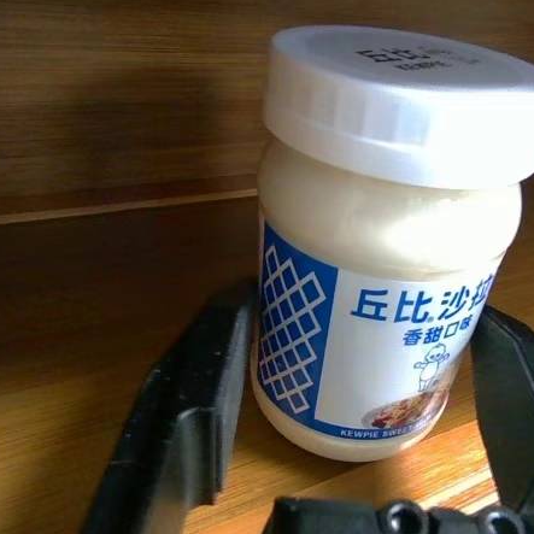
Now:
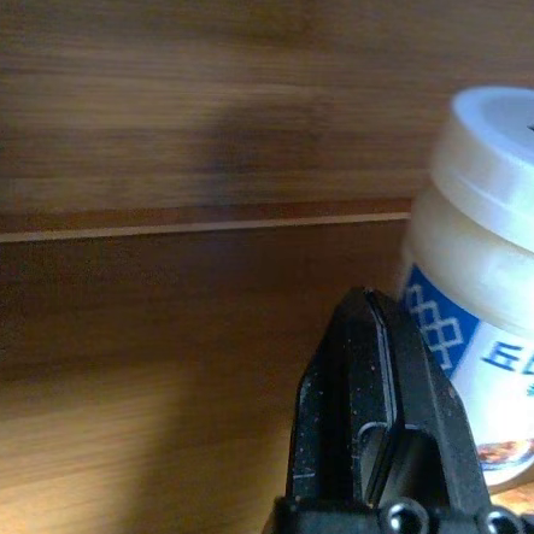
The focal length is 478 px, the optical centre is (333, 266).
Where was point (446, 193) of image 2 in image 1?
moved
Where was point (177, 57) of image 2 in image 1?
[163, 31]
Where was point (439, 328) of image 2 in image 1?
moved
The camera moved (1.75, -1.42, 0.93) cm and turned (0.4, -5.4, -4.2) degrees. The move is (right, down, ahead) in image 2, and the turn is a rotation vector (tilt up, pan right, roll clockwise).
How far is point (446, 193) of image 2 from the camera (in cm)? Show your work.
Match in image 1: it moved, so can't triangulate
Depth ≈ 8.5 cm
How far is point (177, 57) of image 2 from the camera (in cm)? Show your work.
Match in image 1: (163, 31)
Lens distortion: small
With the camera's turn undone = (163, 31) rotated by (-0.4, 5.4, 4.2) degrees = (229, 31)
Shift in x = 229 - 177 = 52 px
Pixels from centre = 229 - 333 = -104 px
Depth = (focal length * move right - pixels from centre * move ahead) / shift = (478 * 1.75 - (-104) * 0.93) / 52 = (836.5 - (-96.72)) / 52 = 933.22 / 52 = 17.9 cm
